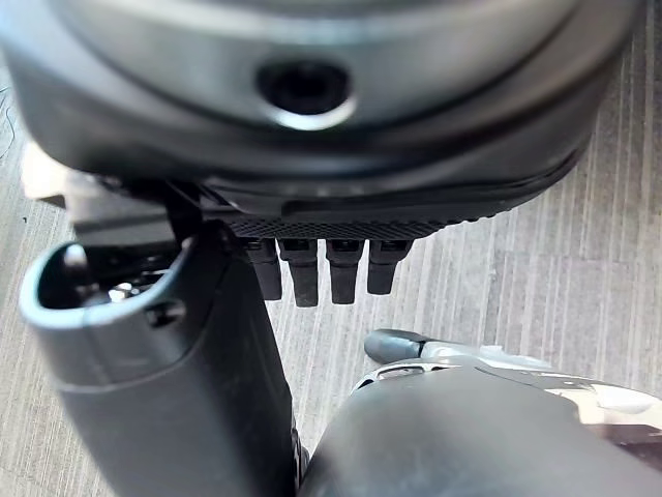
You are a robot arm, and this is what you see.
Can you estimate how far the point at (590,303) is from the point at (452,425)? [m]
0.621 metres
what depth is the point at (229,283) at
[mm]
Roughly 66 millimetres.
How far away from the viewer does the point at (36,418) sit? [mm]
Roughly 927 millimetres from the viewpoint.
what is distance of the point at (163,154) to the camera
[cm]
5.1 centimetres.
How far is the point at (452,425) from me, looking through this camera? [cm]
Close to 9.1 centimetres.
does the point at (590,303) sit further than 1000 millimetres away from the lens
No
